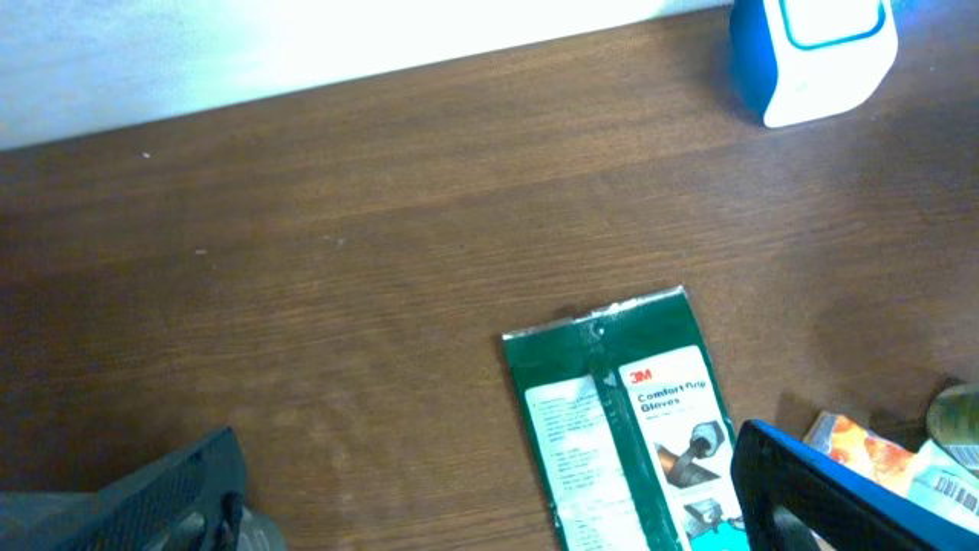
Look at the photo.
- how far in front of the tool tip is the barcode @ (946,484), along the approach
Options: 29.2 centimeters | 20.7 centimeters | 41.3 centimeters | 14.6 centimeters
- 14.6 centimeters
- Looking at this frame, should the TCP go left to align with the barcode @ (946,484)?
Options: No | Yes
- No
- Find the gripper-frame vertical offset from the pointing axis to the barcode @ (946,484).
Options: down 17.6 centimeters | up 17.6 centimeters
- down 17.6 centimeters
